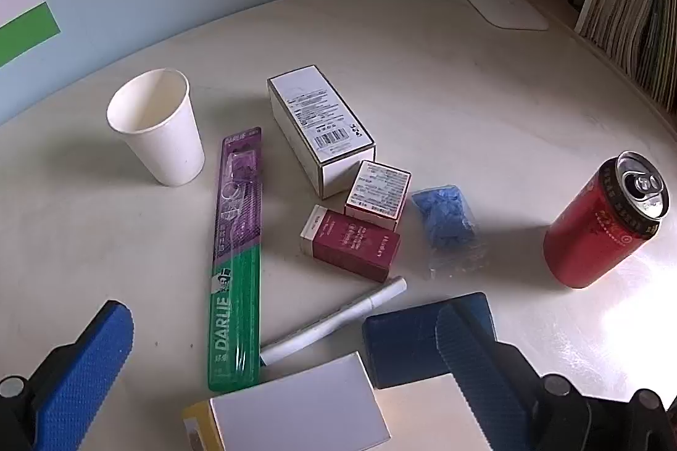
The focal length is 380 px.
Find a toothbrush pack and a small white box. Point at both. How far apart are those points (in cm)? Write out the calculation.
Toothbrush pack: at (237, 253), depth ≈ 27.1 cm
Small white box: at (377, 194), depth ≈ 25.1 cm
Gap in the image plane ≈ 10.5 cm
Depth gap = 27.1 − 25.1 = 2.0 cm
Distance = √(gap in the image plane² + depth gap²) = √(10.5² + 2.0²) = 10.7 cm
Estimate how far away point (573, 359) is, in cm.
20.8
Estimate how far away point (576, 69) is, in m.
0.367
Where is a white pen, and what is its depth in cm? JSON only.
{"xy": [333, 322], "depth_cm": 23.8}
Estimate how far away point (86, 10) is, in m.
0.376
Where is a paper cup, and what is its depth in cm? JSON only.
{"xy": [157, 136], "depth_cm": 25.9}
